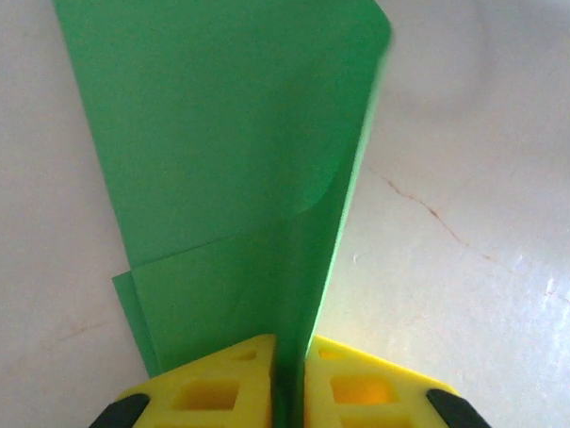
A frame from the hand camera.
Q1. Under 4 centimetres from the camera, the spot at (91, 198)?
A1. no

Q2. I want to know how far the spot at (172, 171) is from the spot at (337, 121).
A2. 5 centimetres

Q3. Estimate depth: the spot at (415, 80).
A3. 14 centimetres

